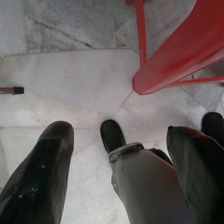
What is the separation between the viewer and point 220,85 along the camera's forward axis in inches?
25.41

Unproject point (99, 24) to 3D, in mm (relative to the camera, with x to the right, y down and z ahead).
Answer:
(-41, -289, 616)

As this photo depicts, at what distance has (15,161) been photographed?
2.043 feet

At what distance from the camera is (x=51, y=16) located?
60.7cm

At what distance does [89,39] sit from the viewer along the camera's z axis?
2.025 feet

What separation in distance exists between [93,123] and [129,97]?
0.15m

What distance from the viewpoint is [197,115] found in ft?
2.12

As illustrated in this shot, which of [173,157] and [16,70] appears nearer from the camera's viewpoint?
[173,157]

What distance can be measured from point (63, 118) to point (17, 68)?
22.4 centimetres

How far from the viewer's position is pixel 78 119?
629 millimetres

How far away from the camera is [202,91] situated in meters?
0.64

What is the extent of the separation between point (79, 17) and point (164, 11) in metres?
0.28

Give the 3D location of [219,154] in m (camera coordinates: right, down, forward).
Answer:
(0.039, 0.015, 0.070)

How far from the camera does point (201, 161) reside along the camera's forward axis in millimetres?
72

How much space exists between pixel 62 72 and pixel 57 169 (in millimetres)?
590

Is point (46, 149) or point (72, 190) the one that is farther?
point (72, 190)

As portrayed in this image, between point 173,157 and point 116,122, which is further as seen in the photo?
point 116,122

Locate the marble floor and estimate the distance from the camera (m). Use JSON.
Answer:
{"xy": [70, 84], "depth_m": 0.622}
